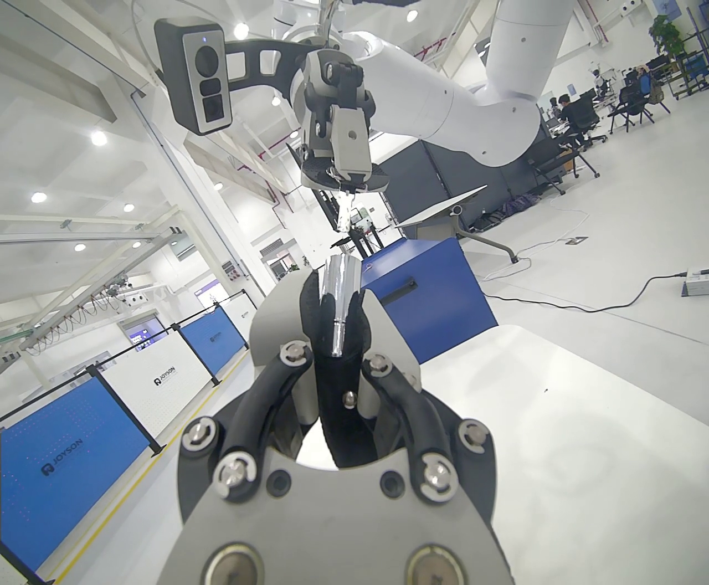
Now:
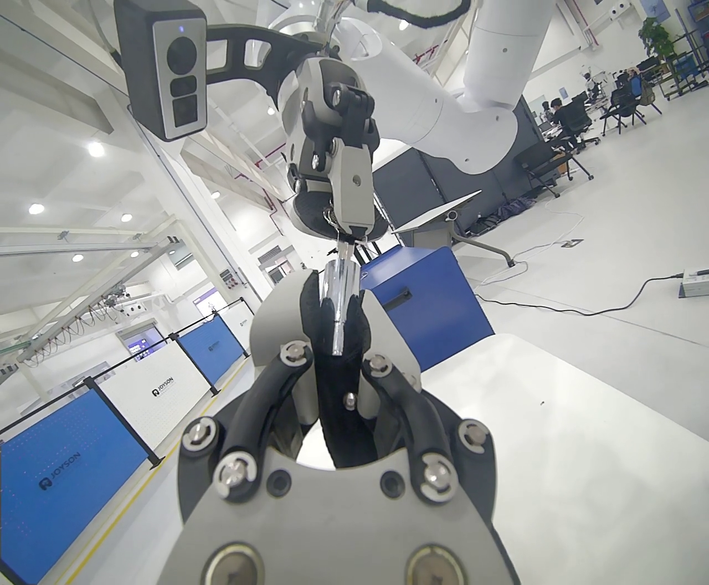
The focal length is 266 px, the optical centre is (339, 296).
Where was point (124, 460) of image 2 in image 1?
[126, 446]
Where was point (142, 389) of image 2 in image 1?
[143, 378]
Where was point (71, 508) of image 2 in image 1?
[72, 494]
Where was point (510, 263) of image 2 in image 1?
[514, 260]
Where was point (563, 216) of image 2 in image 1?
[568, 214]
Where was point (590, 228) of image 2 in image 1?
[594, 226]
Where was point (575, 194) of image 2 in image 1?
[580, 192]
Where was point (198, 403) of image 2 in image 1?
[199, 393]
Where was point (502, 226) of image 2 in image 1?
[506, 222]
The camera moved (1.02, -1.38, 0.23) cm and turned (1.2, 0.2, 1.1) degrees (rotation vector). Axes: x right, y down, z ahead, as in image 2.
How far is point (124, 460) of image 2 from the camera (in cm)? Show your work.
In image 1: (126, 446)
Lens distortion: too large to triangulate
Estimated depth ≈ 254.7 cm
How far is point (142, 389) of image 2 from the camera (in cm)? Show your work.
In image 1: (143, 378)
Lens distortion: too large to triangulate
Estimated depth ≈ 311.0 cm
